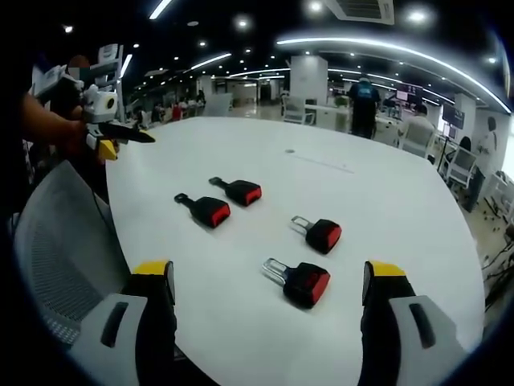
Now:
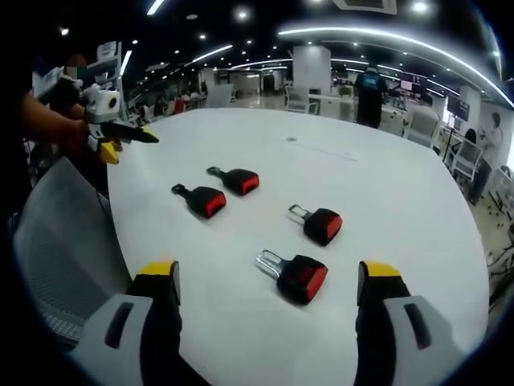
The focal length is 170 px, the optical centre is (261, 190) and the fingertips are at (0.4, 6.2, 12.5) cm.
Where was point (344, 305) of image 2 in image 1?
[346, 308]
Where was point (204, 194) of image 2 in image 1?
[208, 204]
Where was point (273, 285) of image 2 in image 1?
[279, 290]
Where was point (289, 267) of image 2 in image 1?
[294, 274]
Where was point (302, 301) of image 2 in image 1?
[306, 305]
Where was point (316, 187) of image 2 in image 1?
[316, 198]
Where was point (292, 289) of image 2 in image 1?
[298, 294]
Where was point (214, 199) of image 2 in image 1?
[218, 209]
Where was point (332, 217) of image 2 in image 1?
[333, 227]
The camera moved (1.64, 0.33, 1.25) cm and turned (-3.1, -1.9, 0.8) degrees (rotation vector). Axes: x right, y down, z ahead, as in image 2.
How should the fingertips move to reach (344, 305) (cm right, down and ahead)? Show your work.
In image 1: (346, 308)
Lens distortion: too large to triangulate
Depth by eye ~ 14.9 cm
Right of the camera ~ 9.8 cm
Down from the camera ~ 13.5 cm
From the fingertips = (right, down, depth) - fingertips = (9.8, 13.5, 14.9) - (0.4, 6.2, 12.5) = (9.4, 7.3, 2.4) cm
Would the fingertips close on that exact spot? no
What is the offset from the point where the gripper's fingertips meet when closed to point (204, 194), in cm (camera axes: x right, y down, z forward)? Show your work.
In image 1: (208, 204)
Lens distortion: too large to triangulate
Depth by eye ~ 30.1 cm
Right of the camera ~ -10.5 cm
Down from the camera ~ 0.6 cm
From the fingertips = (right, down, depth) - fingertips = (-10.5, 0.6, 30.1) - (0.4, 6.2, 12.5) = (-10.9, -5.6, 17.6) cm
Would the fingertips close on that exact spot? no
